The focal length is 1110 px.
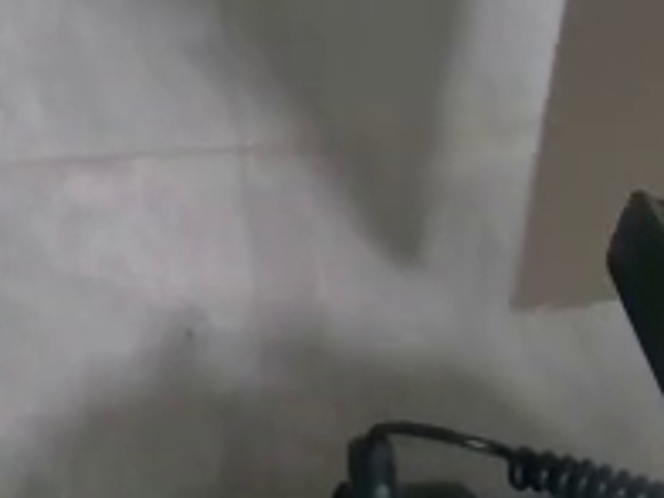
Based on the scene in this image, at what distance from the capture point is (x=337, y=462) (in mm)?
777

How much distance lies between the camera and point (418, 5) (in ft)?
2.790

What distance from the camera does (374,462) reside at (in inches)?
22.55

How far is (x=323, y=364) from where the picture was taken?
787 mm

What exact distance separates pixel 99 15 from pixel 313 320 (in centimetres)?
26.5

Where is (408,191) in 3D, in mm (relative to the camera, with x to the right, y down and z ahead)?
(51, -41, 823)

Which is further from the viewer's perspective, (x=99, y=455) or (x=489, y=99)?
(x=489, y=99)

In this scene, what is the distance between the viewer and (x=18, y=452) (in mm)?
723

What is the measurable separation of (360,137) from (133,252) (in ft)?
0.607

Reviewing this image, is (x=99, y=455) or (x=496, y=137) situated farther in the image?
(x=496, y=137)

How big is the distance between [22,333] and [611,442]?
0.423m

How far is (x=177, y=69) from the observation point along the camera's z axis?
79.6cm

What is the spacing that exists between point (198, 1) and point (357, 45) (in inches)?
4.74

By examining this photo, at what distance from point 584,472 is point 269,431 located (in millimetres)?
262

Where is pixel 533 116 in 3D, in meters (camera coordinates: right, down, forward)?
(0.142, -0.096, 0.855)

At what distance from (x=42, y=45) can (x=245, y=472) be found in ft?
1.089

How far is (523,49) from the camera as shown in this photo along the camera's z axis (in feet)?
2.835

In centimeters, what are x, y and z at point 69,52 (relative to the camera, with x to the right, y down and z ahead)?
(-18.7, -14.0, 77.7)

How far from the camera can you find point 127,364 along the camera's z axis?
75.2 centimetres

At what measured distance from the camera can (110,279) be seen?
0.758 m
